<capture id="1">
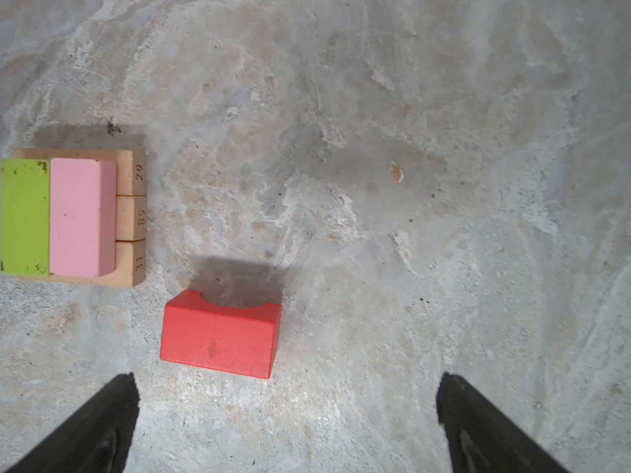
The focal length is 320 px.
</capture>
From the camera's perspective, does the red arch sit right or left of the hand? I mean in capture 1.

Left

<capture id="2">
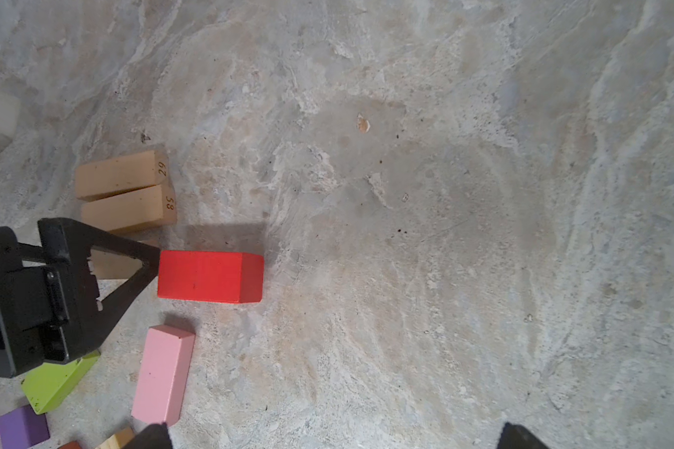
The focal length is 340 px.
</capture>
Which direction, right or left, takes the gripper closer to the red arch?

Left

